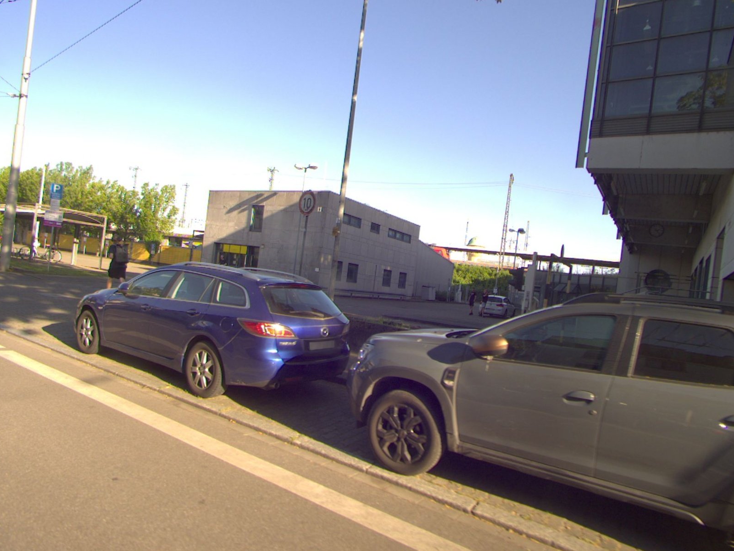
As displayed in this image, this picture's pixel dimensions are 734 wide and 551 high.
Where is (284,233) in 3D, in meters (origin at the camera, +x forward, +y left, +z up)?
(32.23, 5.76, 2.83)

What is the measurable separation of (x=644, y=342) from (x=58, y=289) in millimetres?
16054

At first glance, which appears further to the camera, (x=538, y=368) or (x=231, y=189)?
(x=231, y=189)

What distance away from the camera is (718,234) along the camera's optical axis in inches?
600

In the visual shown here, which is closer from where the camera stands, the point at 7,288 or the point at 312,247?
the point at 7,288

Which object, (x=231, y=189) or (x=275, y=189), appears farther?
(x=231, y=189)

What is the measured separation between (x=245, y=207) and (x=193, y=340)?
30665 mm

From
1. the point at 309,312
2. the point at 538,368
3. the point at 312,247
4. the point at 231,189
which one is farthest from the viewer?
the point at 231,189

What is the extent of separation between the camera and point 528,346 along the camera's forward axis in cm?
345

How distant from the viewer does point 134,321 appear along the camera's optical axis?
19.8 ft

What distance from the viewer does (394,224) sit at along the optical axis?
37.5 meters

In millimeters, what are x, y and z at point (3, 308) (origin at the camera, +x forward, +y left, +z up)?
(10003, 7745, -693)

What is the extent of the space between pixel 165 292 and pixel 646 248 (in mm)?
33964

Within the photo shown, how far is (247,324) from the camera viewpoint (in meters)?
4.99

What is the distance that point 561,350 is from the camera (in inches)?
147

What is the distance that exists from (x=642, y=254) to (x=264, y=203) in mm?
27425

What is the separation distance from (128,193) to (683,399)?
175 ft

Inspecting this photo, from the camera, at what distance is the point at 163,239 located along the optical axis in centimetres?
4711

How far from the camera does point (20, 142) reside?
56.8 feet

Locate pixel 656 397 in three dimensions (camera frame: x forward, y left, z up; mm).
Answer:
(2849, -1885, -762)

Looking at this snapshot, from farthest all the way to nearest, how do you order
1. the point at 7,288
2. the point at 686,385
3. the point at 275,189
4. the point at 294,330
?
the point at 275,189
the point at 7,288
the point at 294,330
the point at 686,385

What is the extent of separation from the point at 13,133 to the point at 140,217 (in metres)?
31.1

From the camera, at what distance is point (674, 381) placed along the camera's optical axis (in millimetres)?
2870
